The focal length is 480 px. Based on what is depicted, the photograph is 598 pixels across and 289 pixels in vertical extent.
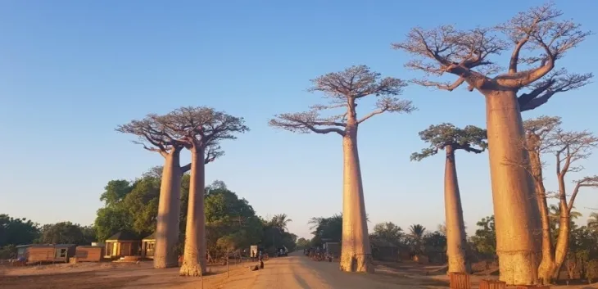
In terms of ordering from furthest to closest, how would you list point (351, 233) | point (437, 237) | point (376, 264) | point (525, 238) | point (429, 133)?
point (437, 237) → point (376, 264) → point (429, 133) → point (351, 233) → point (525, 238)

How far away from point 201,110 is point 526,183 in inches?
719

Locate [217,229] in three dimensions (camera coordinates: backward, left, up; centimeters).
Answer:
(-3612, 615, -643)

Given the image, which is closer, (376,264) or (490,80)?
(490,80)

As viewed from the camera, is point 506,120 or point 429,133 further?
point 429,133

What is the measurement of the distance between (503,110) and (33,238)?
205ft

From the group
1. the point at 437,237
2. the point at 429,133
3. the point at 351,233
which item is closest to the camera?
the point at 351,233

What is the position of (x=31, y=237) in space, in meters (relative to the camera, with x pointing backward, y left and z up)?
(-61.78, 34.54, -11.95)

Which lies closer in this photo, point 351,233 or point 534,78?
point 534,78

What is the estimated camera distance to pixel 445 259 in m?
45.7

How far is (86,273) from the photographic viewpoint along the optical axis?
2973cm

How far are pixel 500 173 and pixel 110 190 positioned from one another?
44824mm

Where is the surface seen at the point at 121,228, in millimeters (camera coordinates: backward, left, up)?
(-46344, 17179, -8094)

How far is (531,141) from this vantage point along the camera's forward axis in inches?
610

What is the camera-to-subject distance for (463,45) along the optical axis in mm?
16703

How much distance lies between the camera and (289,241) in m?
72.4

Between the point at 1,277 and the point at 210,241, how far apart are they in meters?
13.3

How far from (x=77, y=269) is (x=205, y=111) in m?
15.8

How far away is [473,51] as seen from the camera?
16719 mm

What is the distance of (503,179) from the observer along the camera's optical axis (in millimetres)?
15250

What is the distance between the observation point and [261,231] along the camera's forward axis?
4362 cm

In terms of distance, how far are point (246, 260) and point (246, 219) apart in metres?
3.66

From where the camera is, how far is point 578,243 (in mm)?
22781
